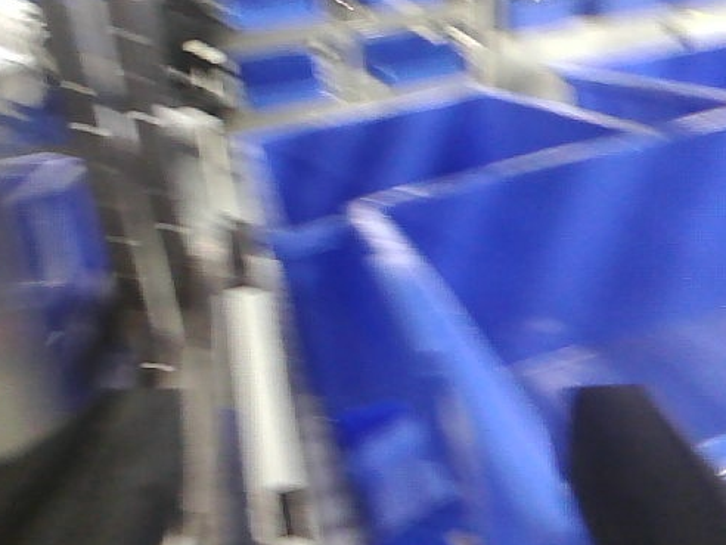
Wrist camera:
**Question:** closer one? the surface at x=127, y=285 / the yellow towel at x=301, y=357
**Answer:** There isn't a yellow towel in this view.

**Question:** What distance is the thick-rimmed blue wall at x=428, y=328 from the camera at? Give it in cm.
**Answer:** I'd say 33.5cm.

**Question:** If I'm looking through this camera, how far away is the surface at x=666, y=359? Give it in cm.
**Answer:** The surface at x=666, y=359 sits about 55.2cm away.

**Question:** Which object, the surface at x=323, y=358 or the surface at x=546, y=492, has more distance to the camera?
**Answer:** I think the surface at x=323, y=358.

